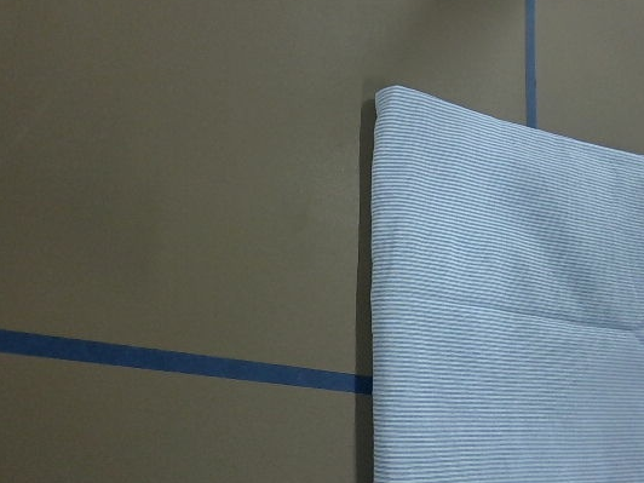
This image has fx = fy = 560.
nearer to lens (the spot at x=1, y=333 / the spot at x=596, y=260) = The spot at x=1, y=333
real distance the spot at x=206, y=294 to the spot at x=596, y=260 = 28 cm
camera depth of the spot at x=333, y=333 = 32 cm
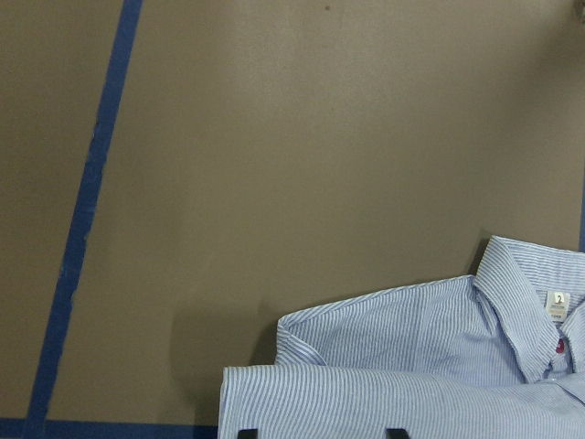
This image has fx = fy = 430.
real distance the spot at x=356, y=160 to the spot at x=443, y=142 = 8 cm
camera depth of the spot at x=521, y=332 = 33 cm
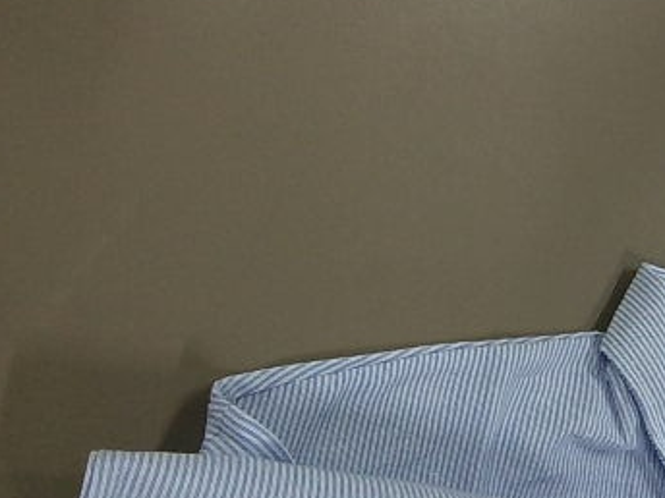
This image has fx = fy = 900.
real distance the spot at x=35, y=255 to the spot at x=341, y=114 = 11 cm
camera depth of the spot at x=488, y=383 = 34 cm
